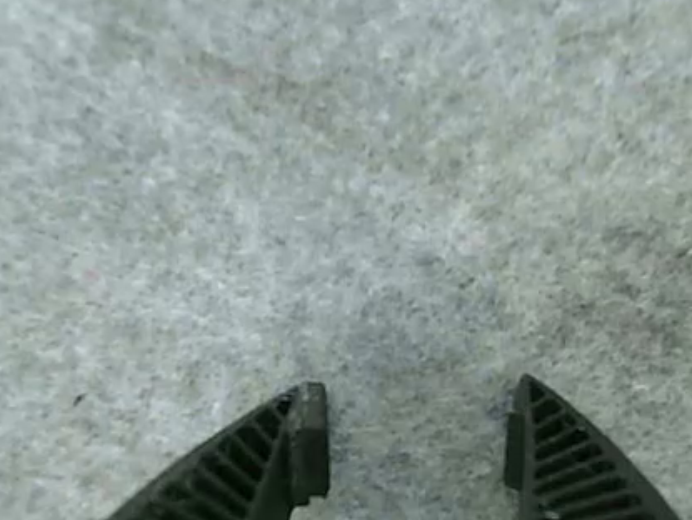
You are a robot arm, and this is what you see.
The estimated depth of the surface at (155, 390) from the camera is 0.123 m.
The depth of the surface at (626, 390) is 0.123 m.
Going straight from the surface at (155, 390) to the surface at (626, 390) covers 0.076 m.
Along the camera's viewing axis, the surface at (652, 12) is 0.113 m out.
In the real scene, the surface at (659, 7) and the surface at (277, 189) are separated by 0.063 m, point to point.
